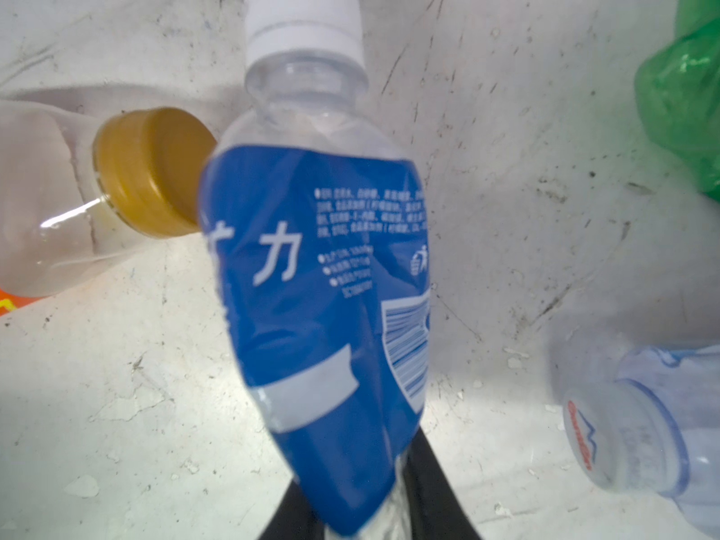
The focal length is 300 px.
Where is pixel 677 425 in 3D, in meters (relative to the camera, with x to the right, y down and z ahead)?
(0.097, 0.044, 0.092)

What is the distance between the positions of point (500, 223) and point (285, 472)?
0.146 metres

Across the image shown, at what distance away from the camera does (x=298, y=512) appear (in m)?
0.062

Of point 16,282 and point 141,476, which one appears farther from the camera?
point 141,476

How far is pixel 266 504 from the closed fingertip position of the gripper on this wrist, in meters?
0.090

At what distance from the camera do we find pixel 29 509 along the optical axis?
15.9 centimetres

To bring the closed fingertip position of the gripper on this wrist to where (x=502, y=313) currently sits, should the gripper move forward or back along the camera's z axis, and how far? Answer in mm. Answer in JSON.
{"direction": "forward", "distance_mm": 37}

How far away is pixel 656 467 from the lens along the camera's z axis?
91mm

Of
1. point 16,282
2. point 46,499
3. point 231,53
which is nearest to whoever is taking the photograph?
point 16,282

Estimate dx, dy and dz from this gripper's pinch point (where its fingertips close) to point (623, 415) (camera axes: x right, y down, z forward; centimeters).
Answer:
(8.4, -0.4, 0.1)

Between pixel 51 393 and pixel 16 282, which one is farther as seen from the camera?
pixel 51 393

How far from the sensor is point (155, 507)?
6.03 inches

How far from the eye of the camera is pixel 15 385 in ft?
0.504

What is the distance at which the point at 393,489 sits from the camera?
0.229ft

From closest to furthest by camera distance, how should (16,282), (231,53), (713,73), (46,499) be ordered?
(713,73) → (16,282) → (231,53) → (46,499)

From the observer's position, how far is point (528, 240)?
130mm

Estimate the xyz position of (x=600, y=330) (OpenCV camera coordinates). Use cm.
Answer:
(10.4, 2.4, 13.0)

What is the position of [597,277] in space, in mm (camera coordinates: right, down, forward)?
(102, 3, 129)

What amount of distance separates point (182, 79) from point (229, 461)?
0.167 meters

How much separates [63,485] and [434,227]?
0.708 ft

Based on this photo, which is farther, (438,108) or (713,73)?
(438,108)

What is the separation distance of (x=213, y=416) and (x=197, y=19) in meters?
0.170

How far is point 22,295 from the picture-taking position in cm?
11.1

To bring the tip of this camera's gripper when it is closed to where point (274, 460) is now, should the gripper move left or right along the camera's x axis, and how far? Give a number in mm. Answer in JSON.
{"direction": "left", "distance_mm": 41}

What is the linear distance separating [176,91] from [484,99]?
0.446 ft

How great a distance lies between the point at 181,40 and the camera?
13.4cm

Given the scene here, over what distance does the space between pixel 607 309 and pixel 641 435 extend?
52mm
